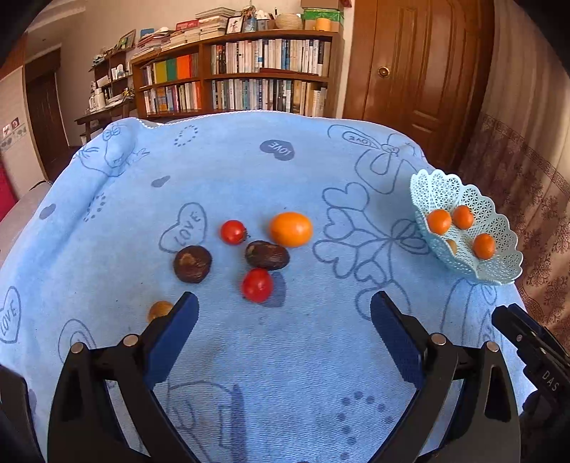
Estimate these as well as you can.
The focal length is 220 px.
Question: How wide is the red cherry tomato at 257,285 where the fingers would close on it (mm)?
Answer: 25 mm

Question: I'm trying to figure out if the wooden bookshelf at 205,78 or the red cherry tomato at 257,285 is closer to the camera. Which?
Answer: the red cherry tomato

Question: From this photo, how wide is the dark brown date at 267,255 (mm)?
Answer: 24 mm

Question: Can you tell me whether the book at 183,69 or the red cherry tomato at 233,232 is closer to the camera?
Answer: the red cherry tomato

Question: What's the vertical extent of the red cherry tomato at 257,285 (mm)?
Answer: 22 mm

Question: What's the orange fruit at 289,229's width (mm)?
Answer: 44 mm

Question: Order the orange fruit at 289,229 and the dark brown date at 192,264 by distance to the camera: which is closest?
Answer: the dark brown date

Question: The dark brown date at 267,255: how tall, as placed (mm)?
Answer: 26 mm

